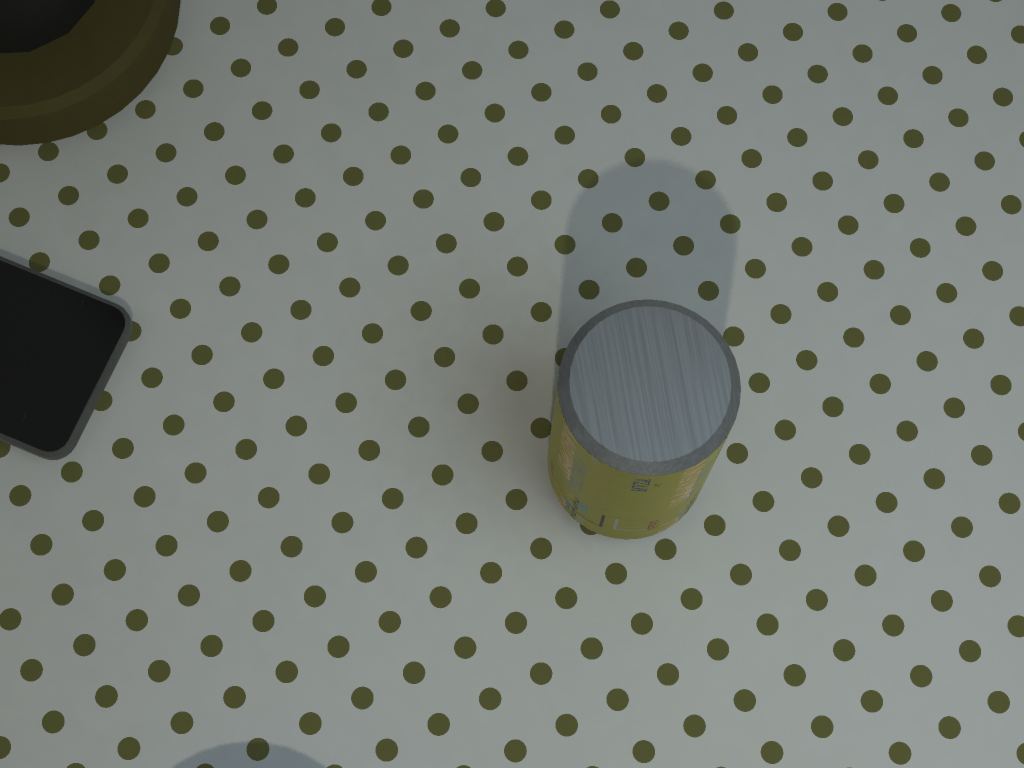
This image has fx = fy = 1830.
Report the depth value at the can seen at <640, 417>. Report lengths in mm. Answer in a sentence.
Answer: The scene depth at the can seen at <640, 417> is 652 mm.
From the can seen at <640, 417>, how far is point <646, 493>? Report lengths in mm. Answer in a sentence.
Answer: The straight-line distance between the can seen at <640, 417> and point <646, 493> is 39 mm.
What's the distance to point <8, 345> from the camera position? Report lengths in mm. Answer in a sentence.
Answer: In camera coordinates, point <8, 345> has a depth of 775 mm.
